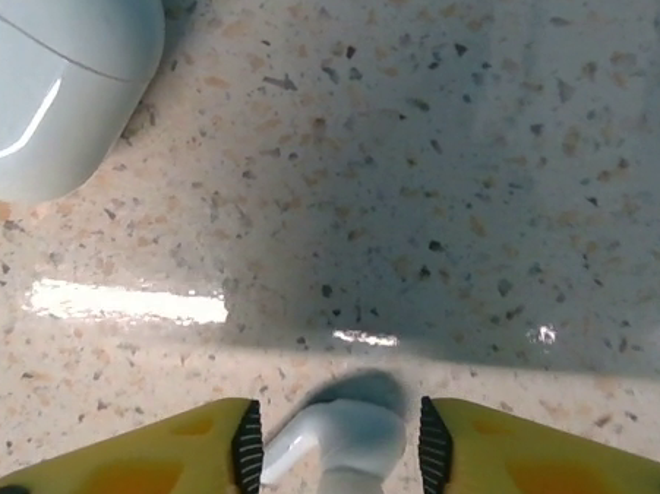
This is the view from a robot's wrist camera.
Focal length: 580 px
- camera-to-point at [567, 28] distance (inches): 3.3
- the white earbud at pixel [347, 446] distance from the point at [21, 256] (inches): 2.8
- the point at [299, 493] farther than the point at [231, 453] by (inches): 1.6
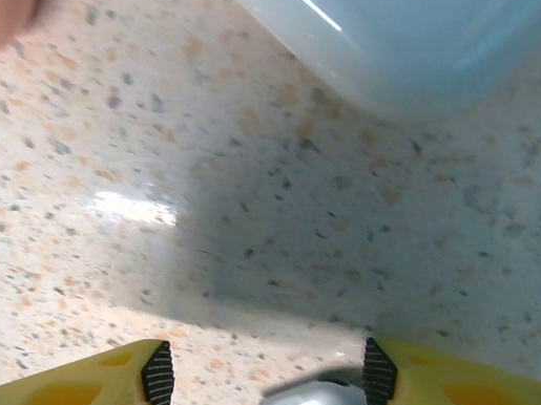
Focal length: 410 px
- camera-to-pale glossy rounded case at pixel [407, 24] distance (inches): 2.0
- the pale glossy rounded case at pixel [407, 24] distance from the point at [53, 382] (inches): 3.1
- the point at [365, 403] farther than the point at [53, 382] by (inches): 1.3
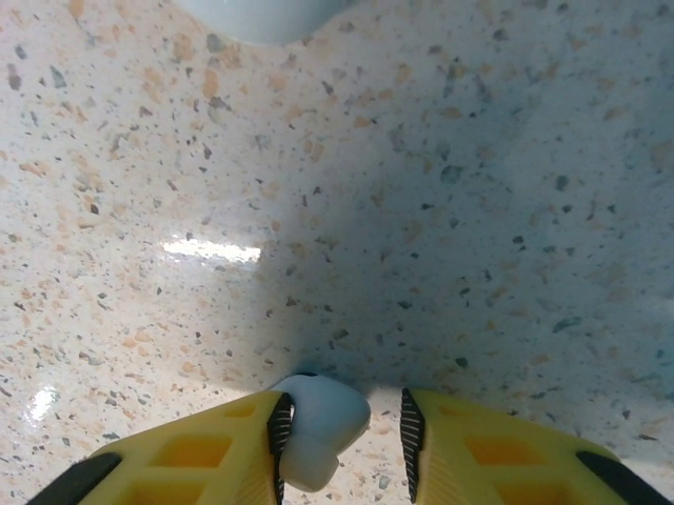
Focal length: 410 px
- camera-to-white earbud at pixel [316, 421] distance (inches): 3.2
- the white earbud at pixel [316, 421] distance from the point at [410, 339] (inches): 1.0
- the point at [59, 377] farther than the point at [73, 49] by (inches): 1.5
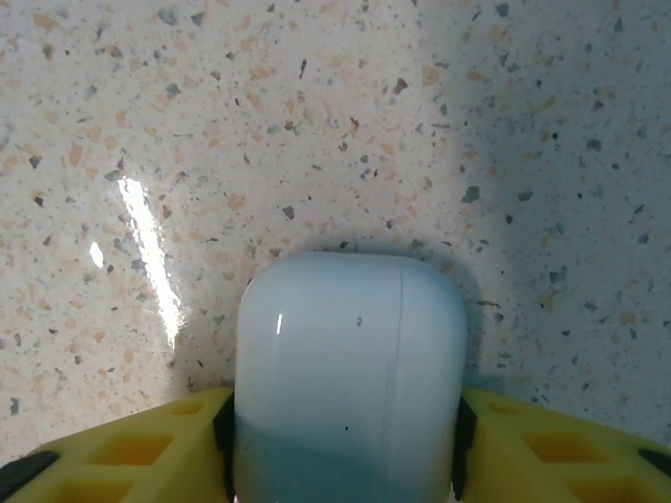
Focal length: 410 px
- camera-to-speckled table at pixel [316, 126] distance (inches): 3.4
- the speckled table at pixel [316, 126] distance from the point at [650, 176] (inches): 2.9
